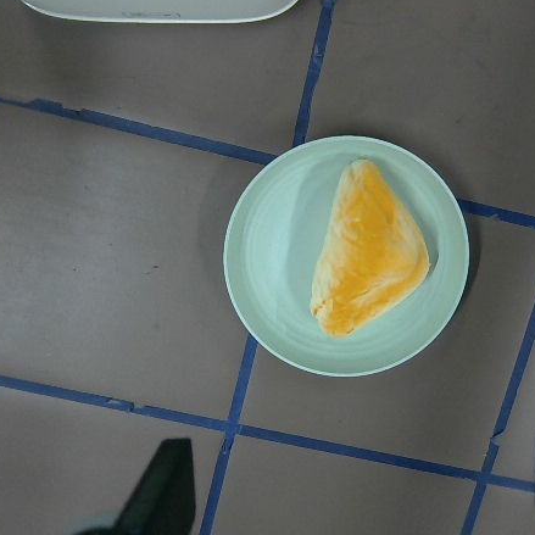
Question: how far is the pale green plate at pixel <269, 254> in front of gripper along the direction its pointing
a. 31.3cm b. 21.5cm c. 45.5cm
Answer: a

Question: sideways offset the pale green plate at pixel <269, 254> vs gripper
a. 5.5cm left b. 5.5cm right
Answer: a

